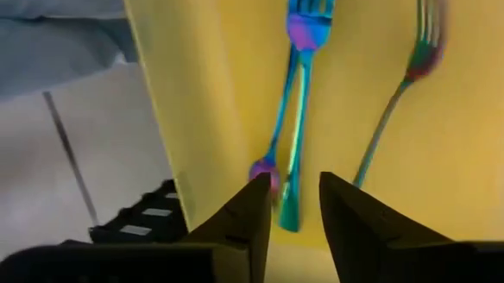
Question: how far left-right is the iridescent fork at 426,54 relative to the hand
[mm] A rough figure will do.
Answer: right by 70 millimeters

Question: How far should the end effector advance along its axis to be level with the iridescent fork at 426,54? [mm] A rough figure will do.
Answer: 60 millimeters

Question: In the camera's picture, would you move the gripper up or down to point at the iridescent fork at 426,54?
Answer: up

